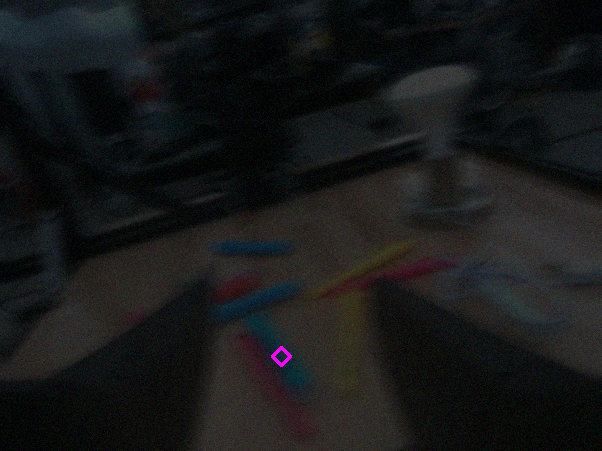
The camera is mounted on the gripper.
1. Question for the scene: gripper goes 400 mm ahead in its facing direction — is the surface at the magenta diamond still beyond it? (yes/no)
no
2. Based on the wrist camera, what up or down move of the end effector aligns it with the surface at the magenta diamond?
168 mm down
